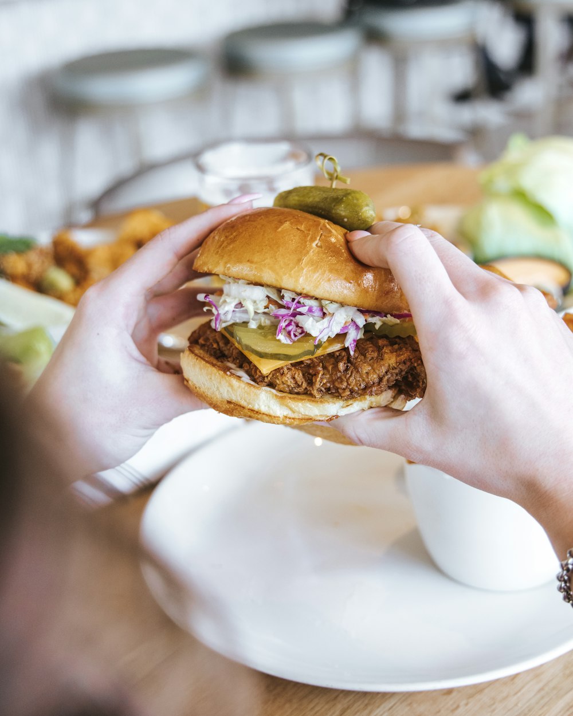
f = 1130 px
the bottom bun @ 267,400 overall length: 104 mm
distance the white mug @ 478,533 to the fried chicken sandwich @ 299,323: 129 mm
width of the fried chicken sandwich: 125 mm
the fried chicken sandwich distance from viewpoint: 545 mm
